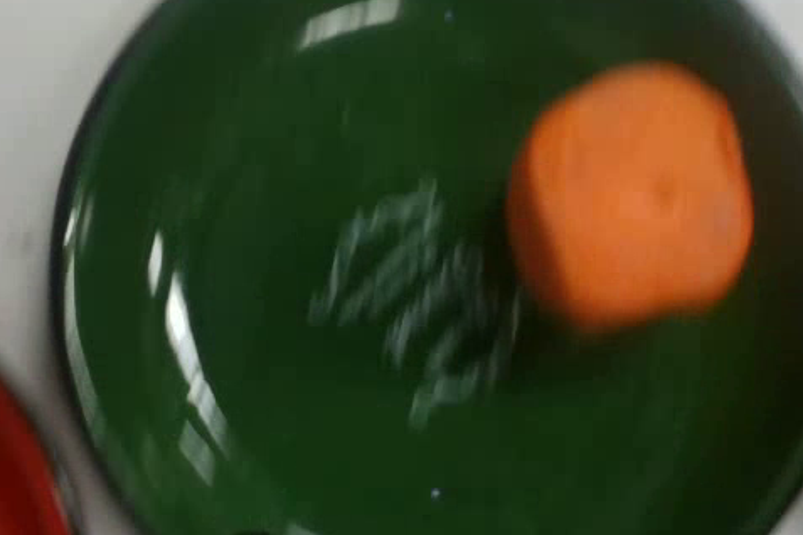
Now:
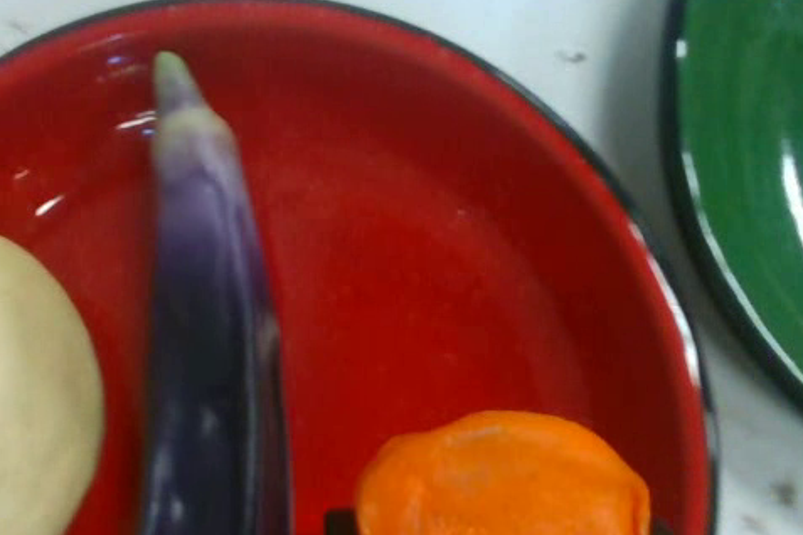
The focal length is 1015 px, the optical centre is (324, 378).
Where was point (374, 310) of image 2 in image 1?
out of view
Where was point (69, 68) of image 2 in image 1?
out of view
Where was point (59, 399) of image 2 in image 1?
out of view
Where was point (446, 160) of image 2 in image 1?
out of view
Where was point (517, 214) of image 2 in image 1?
out of view
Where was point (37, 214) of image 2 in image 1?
out of view
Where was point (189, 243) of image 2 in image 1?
out of view
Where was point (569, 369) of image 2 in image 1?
out of view
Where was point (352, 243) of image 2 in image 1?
out of view
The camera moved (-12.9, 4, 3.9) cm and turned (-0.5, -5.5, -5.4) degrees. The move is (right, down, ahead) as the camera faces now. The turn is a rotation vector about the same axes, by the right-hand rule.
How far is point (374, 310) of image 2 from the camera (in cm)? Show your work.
Same point in image 1: out of view, so can't triangulate
Depth ≈ 28.1 cm
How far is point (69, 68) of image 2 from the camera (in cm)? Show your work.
Same point in image 1: out of view, so can't triangulate
Depth ≈ 26.8 cm
